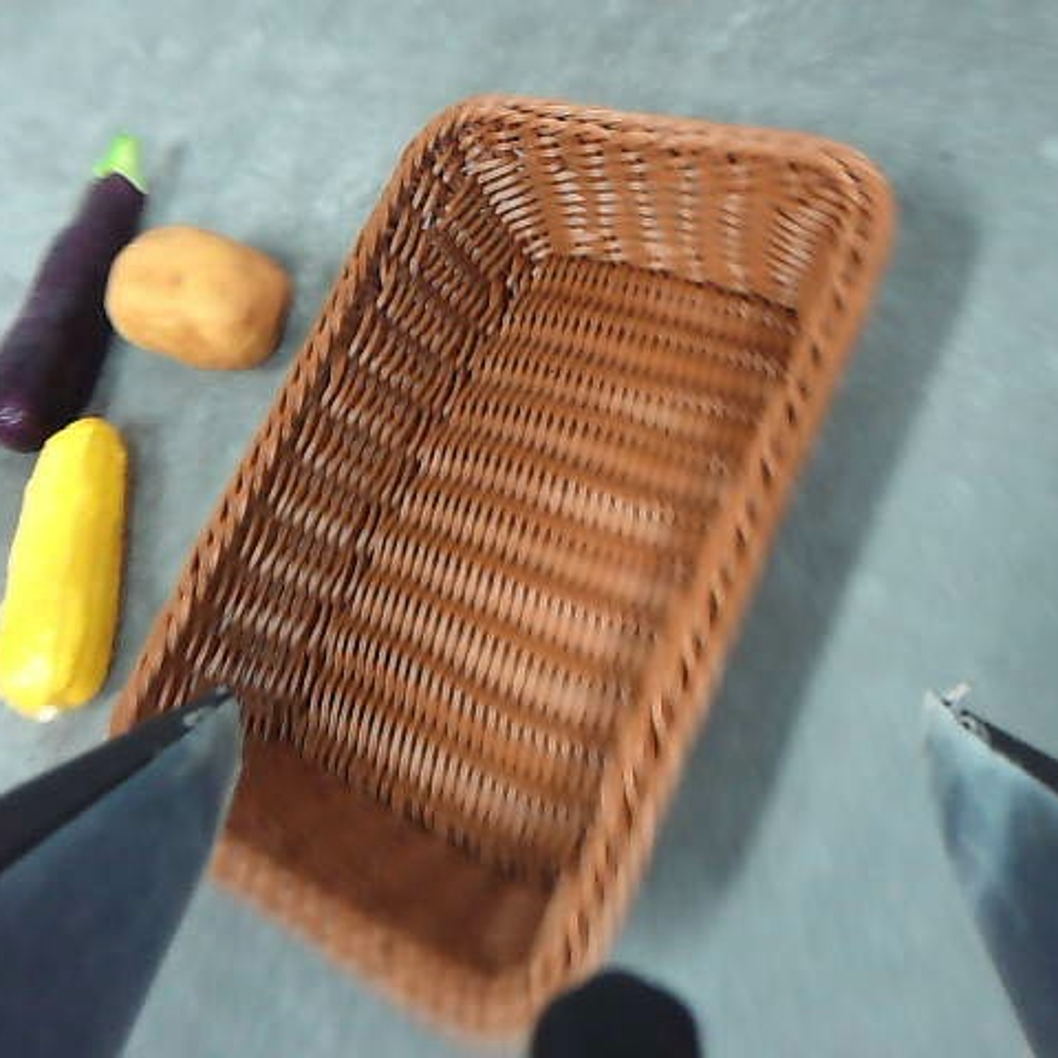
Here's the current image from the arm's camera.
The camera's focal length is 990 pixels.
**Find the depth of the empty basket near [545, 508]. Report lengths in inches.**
~14.7 in

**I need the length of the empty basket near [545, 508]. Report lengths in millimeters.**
~288 mm

